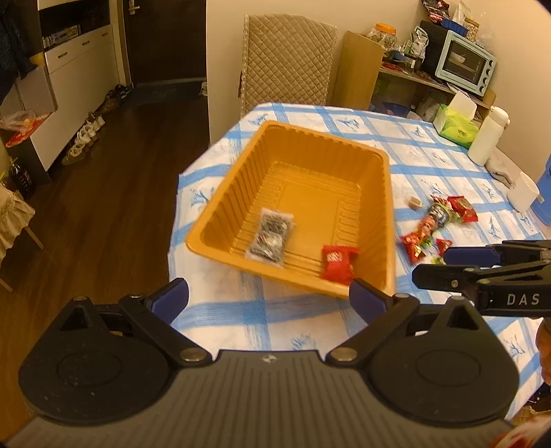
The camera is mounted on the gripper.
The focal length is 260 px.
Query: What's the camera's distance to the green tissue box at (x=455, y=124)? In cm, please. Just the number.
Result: 57.0
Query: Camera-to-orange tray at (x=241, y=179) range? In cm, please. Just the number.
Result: 32.7
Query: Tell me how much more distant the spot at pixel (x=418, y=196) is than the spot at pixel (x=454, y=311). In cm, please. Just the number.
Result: 34.5
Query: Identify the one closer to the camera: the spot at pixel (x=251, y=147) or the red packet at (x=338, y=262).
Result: red packet at (x=338, y=262)
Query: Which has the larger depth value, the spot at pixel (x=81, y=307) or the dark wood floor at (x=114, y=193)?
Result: dark wood floor at (x=114, y=193)
